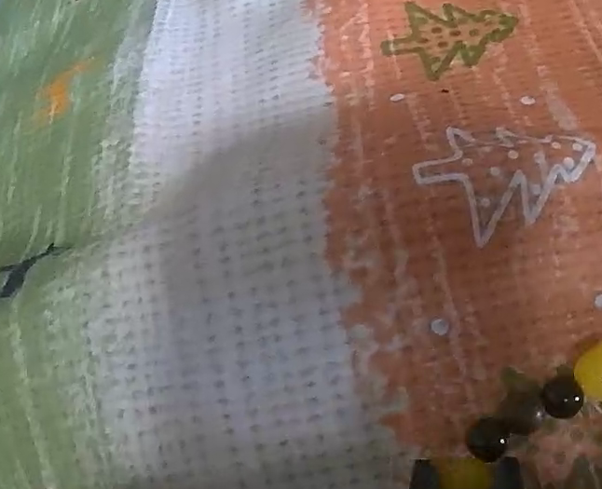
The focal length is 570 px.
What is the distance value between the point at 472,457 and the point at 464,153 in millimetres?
71

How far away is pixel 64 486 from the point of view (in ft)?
0.441

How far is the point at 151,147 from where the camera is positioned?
0.578 feet

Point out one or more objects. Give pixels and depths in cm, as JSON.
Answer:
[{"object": "colourful striped cloth", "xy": [175, 288], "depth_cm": 13.9}]

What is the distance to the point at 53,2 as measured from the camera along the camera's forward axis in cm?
25.4

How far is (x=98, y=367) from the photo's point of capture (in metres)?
0.140

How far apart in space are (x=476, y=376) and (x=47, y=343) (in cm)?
11.5

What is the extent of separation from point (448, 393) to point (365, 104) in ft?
0.281

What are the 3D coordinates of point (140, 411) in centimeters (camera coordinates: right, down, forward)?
(-4.1, 3.8, 13.2)

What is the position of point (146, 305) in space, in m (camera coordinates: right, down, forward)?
(-0.039, 0.014, 0.140)

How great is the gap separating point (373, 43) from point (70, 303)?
0.383 feet

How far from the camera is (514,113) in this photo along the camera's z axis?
0.143 metres

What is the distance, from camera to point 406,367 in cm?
12.2

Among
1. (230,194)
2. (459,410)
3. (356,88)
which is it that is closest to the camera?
(459,410)

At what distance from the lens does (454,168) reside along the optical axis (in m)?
0.129

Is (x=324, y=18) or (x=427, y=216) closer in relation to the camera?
(x=427, y=216)

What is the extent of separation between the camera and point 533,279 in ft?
0.400

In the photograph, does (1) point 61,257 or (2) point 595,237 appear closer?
(2) point 595,237
